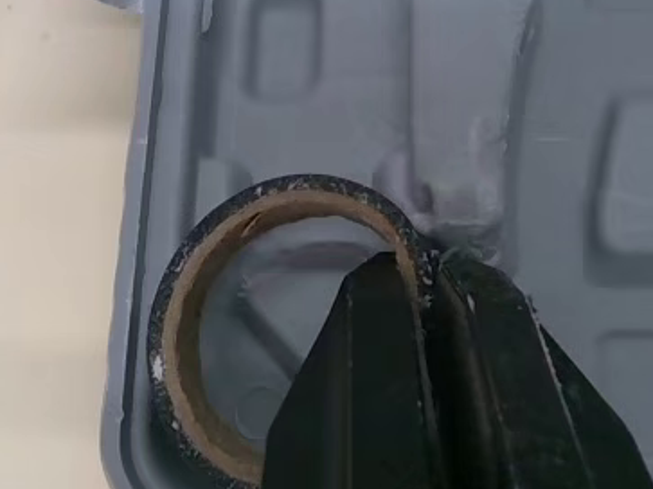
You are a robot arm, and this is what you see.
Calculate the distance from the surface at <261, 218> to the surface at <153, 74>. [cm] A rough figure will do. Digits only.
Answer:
3
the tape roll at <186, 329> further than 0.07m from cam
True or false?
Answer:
True.
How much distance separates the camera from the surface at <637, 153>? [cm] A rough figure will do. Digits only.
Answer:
11
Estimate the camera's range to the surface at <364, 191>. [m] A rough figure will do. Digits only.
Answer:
0.10
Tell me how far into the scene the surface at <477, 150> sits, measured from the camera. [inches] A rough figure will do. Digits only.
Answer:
4
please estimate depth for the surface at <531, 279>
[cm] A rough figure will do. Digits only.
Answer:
11
